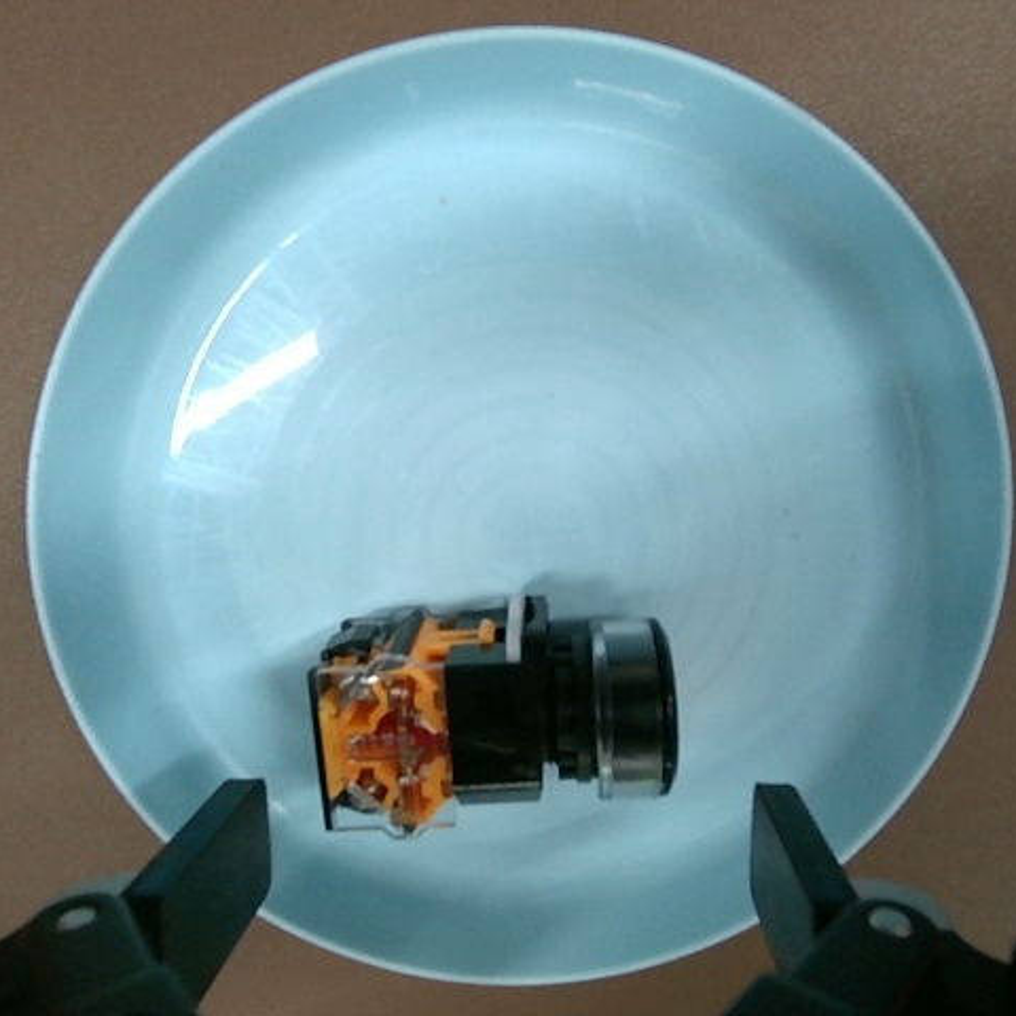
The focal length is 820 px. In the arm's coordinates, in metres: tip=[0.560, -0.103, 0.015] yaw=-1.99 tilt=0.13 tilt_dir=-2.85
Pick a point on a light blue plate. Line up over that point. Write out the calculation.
Light blue plate: at (513, 318)
Where the gripper would land: (508, 782)
Gap right in the picture ≈ 0.004 m
Gap up in the picture ≈ 0.100 m
Picture right, in the arm's axes = (cos(yaw), sin(yaw)) = (cos(-1.99), sin(-1.99)) = (-0.407, -0.913)
Picture up, in the arm's axes = (-sin(yaw), cos(yaw)) = (0.913, -0.407)
Move = gap right * picture right + gap up * picture up = 0.004 * (-0.407, -0.913) + 0.100 * (0.913, -0.407) = (0.090, -0.044) m
Target = tip + move = (0.560, -0.103) + (0.090, -0.044) = (0.650, -0.147) m
Distance to move = sqrt(0.090^2 + (-0.044)^2) = 0.100 m
Lined up before the move (within 0.02 m)? 0.100 >= 0.02, so no
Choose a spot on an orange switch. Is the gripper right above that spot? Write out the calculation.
Orange switch: at (492, 720)
Where the gripper would land: (508, 782)
Gap right in the picture ≈ -0.003 m
Gap up in the picture ≈ 0.028 m
Picture right, in the arm's axes = (cos(yaw), sin(yaw)) = (cos(-1.99), sin(-1.99)) = (-0.407, -0.913)
Picture up, in the arm's axes = (-sin(yaw), cos(yaw)) = (0.913, -0.407)
Move = gap right * picture right + gap up * picture up = -0.003 * (-0.407, -0.913) + 0.028 * (0.913, -0.407) = (0.027, -0.009) m
Target = tip + move = (0.560, -0.103) + (0.027, -0.009) = (0.587, -0.112) m
Distance to move = sqrt(0.027^2 + (-0.009)^2) = 0.028 m
Lined up (within 0.02 m)? 0.028 >= 0.02, so no
